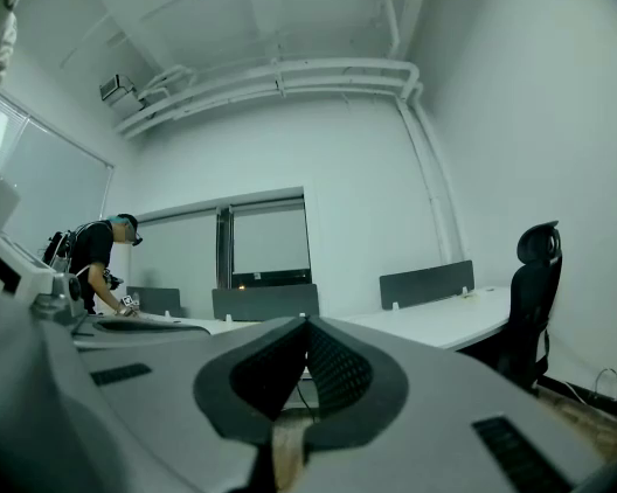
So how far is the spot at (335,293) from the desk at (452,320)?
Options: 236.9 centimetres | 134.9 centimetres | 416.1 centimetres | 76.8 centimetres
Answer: 76.8 centimetres
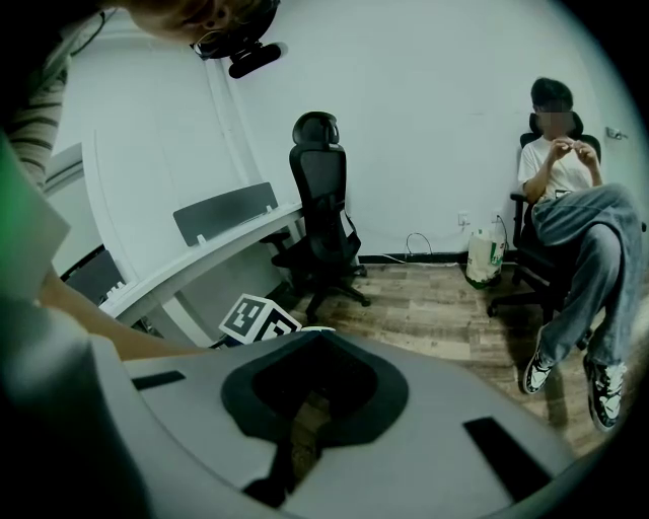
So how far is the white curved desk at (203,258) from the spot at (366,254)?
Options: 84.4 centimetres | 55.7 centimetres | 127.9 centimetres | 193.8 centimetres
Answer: 127.9 centimetres
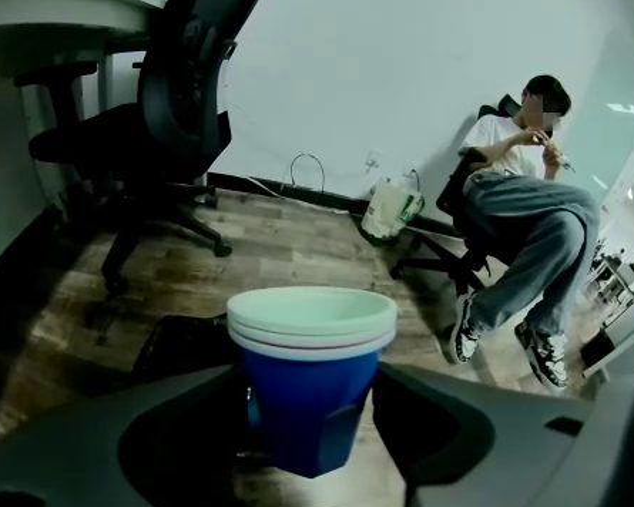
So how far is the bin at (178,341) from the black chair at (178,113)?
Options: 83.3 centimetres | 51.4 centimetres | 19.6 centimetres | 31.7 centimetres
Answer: 51.4 centimetres
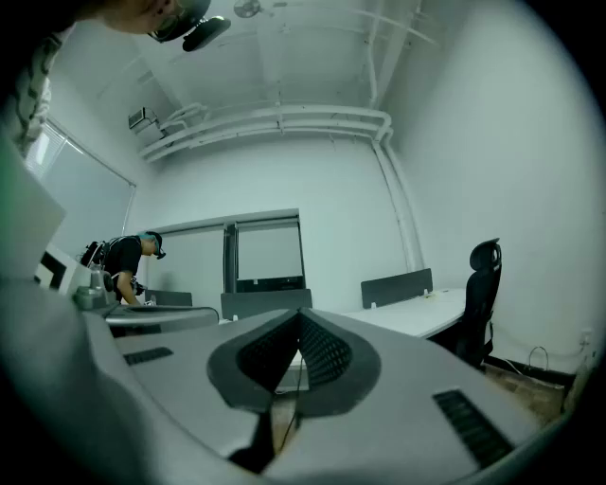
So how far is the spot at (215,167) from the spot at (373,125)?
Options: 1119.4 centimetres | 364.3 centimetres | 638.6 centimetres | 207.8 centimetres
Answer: 207.8 centimetres
